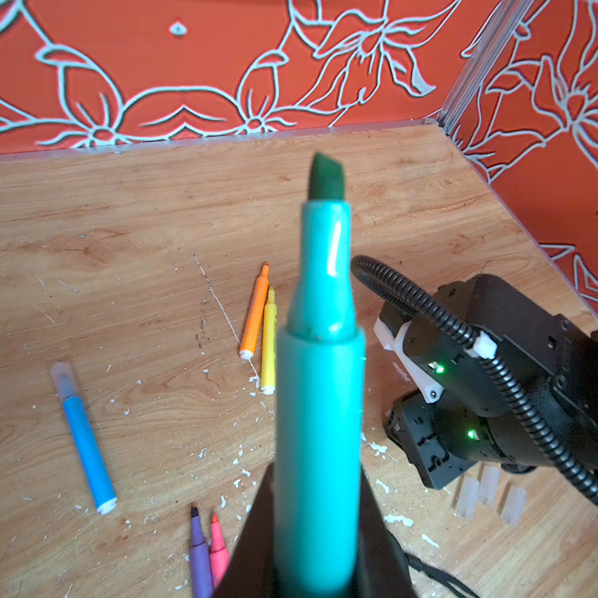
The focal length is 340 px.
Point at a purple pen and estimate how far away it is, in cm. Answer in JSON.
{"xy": [200, 565], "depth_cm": 27.0}
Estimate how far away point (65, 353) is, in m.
0.334
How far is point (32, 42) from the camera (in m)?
0.378
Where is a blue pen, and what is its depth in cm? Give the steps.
Position in the image: (97, 476)
Opposite edges: (58, 362), (109, 511)
Size in pixels = √((109 − 58)² + (511 − 362)²) = 157 px
Actual size ≈ 13.6 cm
Distance = focal length × actual size / size in pixels = 340 × 13.6 / 157 = 29.5 cm
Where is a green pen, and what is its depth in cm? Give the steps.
Position in the image: (320, 337)
Opposite edges: (278, 375), (364, 377)
Size in pixels = √((364 − 278)² + (377 − 375)²) = 86 px
Actual size ≈ 1.4 cm
Distance = focal length × actual size / size in pixels = 340 × 1.4 / 86 = 5.5 cm
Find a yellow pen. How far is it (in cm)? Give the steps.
Position in the image: (270, 304)
Opposite edges: (268, 394), (270, 286)
Size in pixels = √((270 − 268)² + (394 − 286)²) = 108 px
Actual size ≈ 12.2 cm
Distance = focal length × actual size / size in pixels = 340 × 12.2 / 108 = 38.4 cm
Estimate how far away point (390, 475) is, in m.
0.349
